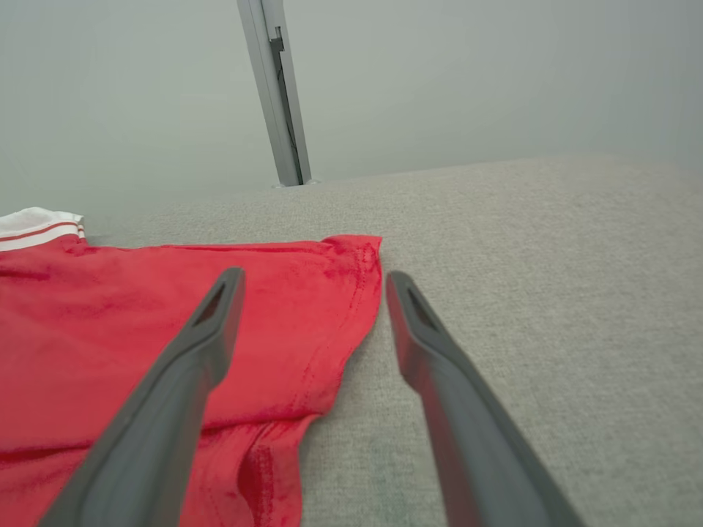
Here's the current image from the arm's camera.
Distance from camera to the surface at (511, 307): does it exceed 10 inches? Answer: no
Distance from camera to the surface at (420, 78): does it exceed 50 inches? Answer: no
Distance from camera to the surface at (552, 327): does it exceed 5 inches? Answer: yes
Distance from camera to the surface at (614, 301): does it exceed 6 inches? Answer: yes
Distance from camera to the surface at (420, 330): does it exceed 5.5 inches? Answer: no
